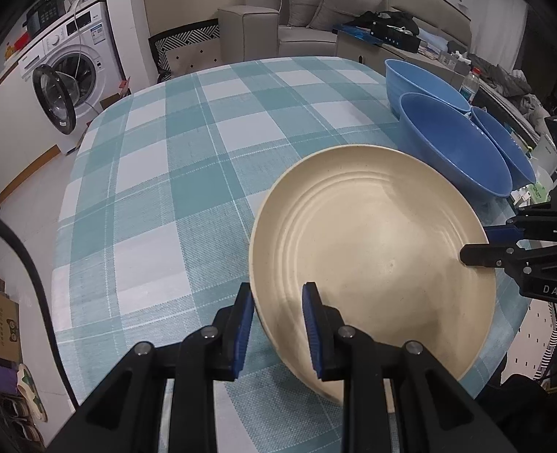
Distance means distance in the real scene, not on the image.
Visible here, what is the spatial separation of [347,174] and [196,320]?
0.174 meters

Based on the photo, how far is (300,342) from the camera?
12.0 centimetres

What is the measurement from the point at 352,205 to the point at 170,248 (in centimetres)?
16.3

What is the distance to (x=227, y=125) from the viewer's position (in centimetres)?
28.2

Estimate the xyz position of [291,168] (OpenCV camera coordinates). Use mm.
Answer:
(9, -42, 160)

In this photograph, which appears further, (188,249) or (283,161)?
(283,161)

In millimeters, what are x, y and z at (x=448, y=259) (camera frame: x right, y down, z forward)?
(150, 28, 155)

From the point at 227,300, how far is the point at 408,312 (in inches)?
5.52

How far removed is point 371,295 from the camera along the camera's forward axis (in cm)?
14.3

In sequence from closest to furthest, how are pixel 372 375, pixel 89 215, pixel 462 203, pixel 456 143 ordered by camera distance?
1. pixel 372 375
2. pixel 462 203
3. pixel 89 215
4. pixel 456 143

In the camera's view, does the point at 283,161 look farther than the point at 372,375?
Yes

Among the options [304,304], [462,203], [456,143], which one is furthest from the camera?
[456,143]

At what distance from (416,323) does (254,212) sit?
170 mm

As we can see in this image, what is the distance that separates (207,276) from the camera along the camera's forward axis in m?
0.178

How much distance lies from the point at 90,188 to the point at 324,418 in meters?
0.368

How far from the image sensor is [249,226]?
20.3cm

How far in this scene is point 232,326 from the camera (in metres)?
0.082

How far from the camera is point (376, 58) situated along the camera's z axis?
620mm

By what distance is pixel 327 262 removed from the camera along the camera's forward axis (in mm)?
153

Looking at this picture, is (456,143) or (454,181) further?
(456,143)

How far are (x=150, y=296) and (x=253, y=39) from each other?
114.8 centimetres

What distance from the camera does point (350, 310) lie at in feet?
0.451

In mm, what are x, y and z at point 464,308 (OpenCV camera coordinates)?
(151, 65, 126)
